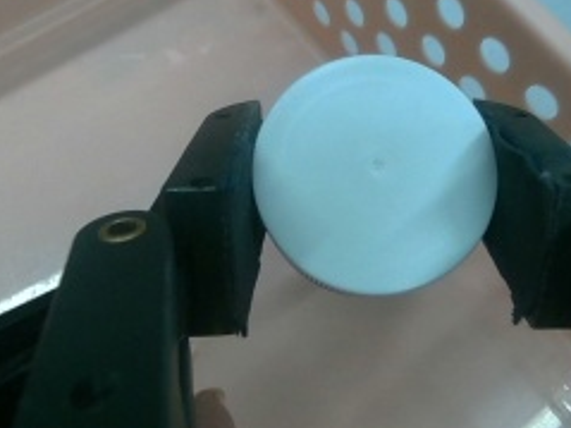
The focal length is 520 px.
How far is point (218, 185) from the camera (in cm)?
7.2
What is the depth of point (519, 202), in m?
0.080
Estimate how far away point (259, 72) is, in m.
0.188
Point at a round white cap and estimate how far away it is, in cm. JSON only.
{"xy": [376, 170], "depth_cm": 7.8}
